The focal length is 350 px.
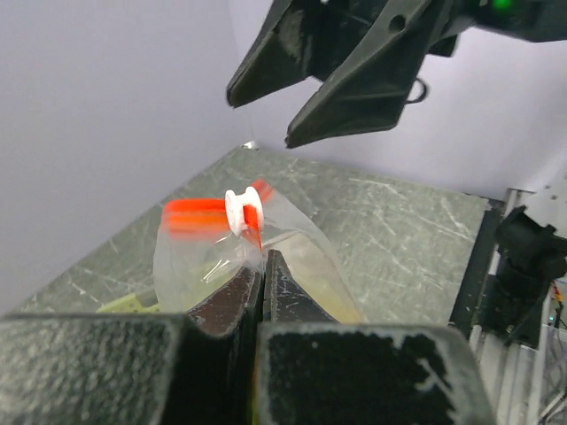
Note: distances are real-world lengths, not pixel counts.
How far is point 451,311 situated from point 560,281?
18.7 cm

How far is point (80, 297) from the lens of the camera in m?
0.660

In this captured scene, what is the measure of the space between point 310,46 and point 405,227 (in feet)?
1.759

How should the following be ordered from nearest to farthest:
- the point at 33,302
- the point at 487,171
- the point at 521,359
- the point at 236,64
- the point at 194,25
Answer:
the point at 521,359
the point at 33,302
the point at 487,171
the point at 194,25
the point at 236,64

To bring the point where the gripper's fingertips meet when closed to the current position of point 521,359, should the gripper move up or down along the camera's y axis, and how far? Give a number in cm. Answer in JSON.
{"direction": "down", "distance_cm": 17.9}

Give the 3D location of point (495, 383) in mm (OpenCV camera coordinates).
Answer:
(278, 221, 448)

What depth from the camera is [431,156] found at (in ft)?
2.642

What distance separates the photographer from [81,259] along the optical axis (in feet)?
2.445

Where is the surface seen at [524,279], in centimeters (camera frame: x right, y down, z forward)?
(35.0, 9.3, 49.6)

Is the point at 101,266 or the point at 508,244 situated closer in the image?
the point at 508,244

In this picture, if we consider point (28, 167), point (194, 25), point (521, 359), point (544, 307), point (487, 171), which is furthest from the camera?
point (194, 25)

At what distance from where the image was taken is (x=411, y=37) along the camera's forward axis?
0.596 feet

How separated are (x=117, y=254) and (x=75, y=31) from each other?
43.6 cm

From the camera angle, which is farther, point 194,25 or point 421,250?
point 194,25

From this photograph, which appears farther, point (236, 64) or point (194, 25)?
point (236, 64)

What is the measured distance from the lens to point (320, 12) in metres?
0.225

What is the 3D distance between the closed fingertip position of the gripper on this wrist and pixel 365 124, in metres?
0.109

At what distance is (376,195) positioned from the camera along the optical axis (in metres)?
0.799

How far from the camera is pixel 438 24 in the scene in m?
0.178

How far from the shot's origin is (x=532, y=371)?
0.452m

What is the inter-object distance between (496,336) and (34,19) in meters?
0.872

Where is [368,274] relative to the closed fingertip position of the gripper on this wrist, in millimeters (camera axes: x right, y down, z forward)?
(151, 87, 470)

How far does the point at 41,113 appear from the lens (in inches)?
23.90

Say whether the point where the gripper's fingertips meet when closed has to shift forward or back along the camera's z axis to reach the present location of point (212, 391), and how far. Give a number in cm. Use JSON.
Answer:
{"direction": "back", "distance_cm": 9.5}

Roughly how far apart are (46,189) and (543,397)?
0.849 metres

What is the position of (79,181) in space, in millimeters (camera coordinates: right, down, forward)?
(-413, -67, 699)

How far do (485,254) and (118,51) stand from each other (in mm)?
803
